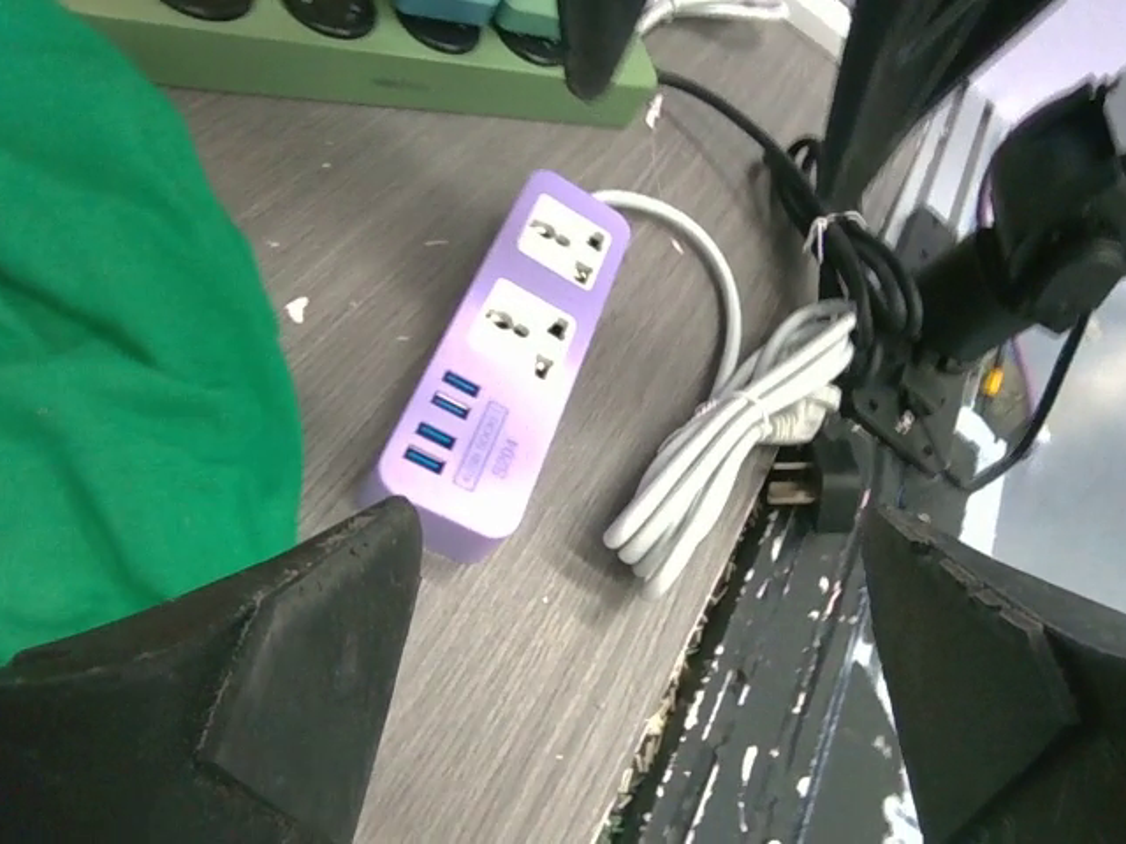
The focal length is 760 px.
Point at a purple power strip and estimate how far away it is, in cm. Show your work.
Position in the image: (474, 435)
Opposite edges: (444, 337), (566, 398)
Apparent span = √((566 − 444)² + (398 − 337)²) = 136 px
Actual span ≈ 4.7 cm
Depth = focal length × actual span / apparent span = 760 × 4.7 / 136 = 26.3 cm
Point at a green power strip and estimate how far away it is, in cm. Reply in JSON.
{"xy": [255, 53], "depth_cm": 27.7}
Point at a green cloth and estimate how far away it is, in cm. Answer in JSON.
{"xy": [106, 421], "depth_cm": 19.4}
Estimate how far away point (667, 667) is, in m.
0.287
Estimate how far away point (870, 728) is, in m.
0.319
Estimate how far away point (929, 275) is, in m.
0.421
